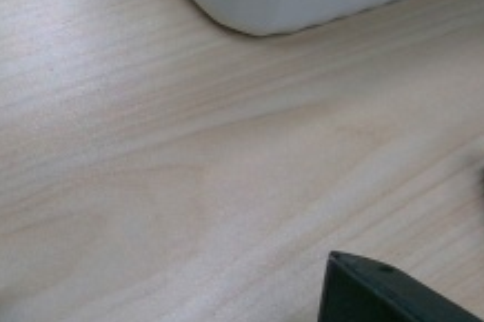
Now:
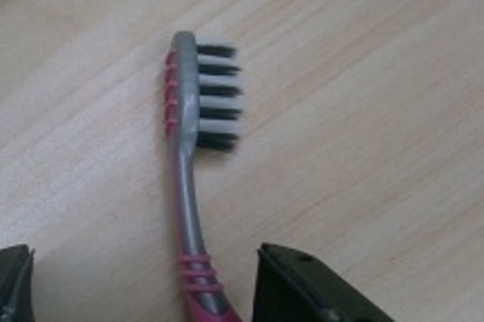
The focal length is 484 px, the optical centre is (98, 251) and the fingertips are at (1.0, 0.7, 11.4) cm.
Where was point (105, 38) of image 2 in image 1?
[408, 152]
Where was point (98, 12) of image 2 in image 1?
[397, 131]
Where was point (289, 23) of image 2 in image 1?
out of view
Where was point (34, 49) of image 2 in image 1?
[343, 156]
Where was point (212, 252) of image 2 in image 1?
out of view
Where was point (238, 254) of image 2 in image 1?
out of view
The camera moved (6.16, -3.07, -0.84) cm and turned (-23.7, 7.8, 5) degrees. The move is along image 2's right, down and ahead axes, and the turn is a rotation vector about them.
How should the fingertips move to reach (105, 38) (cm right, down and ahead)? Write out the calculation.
Same point in image 1: (408, 152)
Lens distortion: small
Corrected for the turn = (408, 152) rotated by (23.7, -7.8, -5) degrees = (352, -101)
Shift in x = 352 - 105 = 247 px
Pixels from centre = 352 - 98 = 254 px
Depth = (focal length × move right - pixels from centre × move ahead) / shift = (484 × 6.16 - 254 × (-0.84)) / 247 = (2981.44 - (-213.36)) / 247 = 3194.8 / 247 = 12.9 cm
Right of the camera = (x - centre x) × depth / focal length = (105 - 98) × 12.9 / 484 = 0.2 cm
Down from the camera = (y - centre y) × depth / focal length = (38 - 251) × 12.9 / 484 = -5.7 cm
Offset = (right, down, depth) - fingertips = (0.2, -5.7, 12.9) - (1.0, 0.7, 11.4) = (-0.8, -6.4, 1.5) cm
Would the fingertips close on that exact spot? no
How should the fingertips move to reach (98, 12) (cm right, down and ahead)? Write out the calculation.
Same point in image 1: (397, 131)
Lens distortion: small
Corrected for the turn = (397, 131) rotated by (23.7, -7.8, -5) degrees = (344, -130)
Shift in x = 344 - 98 = 246 px
Pixels from centre = 344 - 98 = 246 px
Depth = (focal length × move right - pixels from centre × move ahead) / shift = (484 × 6.16 - 246 × (-0.84)) / 246 = (2981.44 - (-206.64)) / 246 = 3188.08 / 246 = 13.0 cm
Right of the camera = (x - centre x) × depth / focal length = (98 - 98) × 13.0 / 484 = 0.0 cm
Down from the camera = (y - centre y) × depth / focal length = (12 - 251) × 13.0 / 484 = -6.4 cm
Offset = (right, down, depth) - fingertips = (0.0, -6.4, 13.0) - (1.0, 0.7, 11.4) = (-1.0, -7.1, 1.6) cm
Would the fingertips close on that exact spot? no
